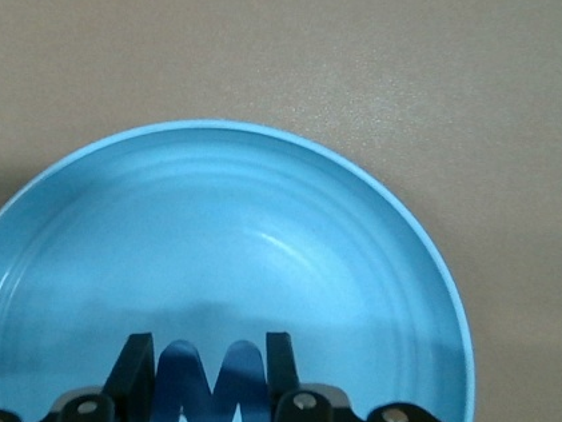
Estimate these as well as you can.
**i need the depth for the spot at pixel x=479, y=80
Round it.**
0.21 meters

**Could you work out the distance between the spot at pixel x=99, y=8 and the spot at pixel x=542, y=143? Round it.**
0.19 meters

**What's the range from the camera to the spot at pixel x=542, y=143? Round it.**
0.22 meters

**For this image, determine the depth of the spot at pixel x=429, y=176. Round it.**
0.22 meters

**Distance of the spot at pixel x=441, y=277 from camera < 0.1 meters? Answer yes or no.**
no

